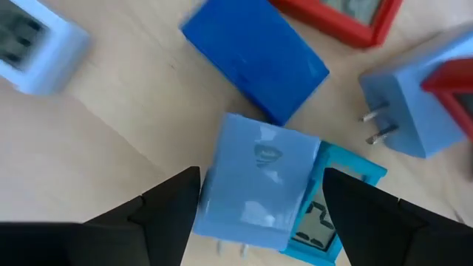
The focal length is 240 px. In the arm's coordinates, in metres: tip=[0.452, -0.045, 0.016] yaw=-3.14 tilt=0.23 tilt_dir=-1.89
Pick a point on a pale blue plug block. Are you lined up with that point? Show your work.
Pale blue plug block: at (255, 189)
Where the gripper would land: (260, 177)
Error right in the picture ≈ -0.004 m
Error up in the picture ≈ -0.002 m
Picture right, in the arm's axes = (cos(yaw), sin(yaw)) = (cos(-3.14), sin(-3.14)) = (-1.000, -0.002)
Picture up, in the arm's axes = (-sin(yaw), cos(yaw)) = (0.002, -1.000)
Move = error right × picture right + error up × picture up = -0.004 × (-1.000, -0.002) + (-0.002) × (0.002, -1.000) = (0.004, 0.002) m
Goal = tip + move = (0.452, -0.045) + (0.004, 0.002) = (0.456, -0.043) m
Length of the move = √(0.004² + 0.002²) = 0.004 m
Lined up (within 0.02 m)? 0.004 < 0.02, so yes
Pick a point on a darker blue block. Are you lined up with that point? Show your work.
Darker blue block: at (255, 59)
Where the gripper would land: (260, 177)
Error right in the picture ≈ -0.003 m
Error up in the picture ≈ 0.052 m
Picture right, in the arm's axes = (cos(yaw), sin(yaw)) = (cos(-3.14), sin(-3.14)) = (-1.000, -0.002)
Picture up, in the arm's axes = (-sin(yaw), cos(yaw)) = (0.002, -1.000)
Move = error right × picture right + error up × picture up = -0.003 × (-1.000, -0.002) + 0.052 × (0.002, -1.000) = (0.003, -0.052) m
Goal = tip + move = (0.452, -0.045) + (0.003, -0.052) = (0.455, -0.097) m
Length of the move = √(0.003² + (-0.052)²) = 0.052 m
Lined up (within 0.02 m)? 0.052 ≥ 0.02, so no
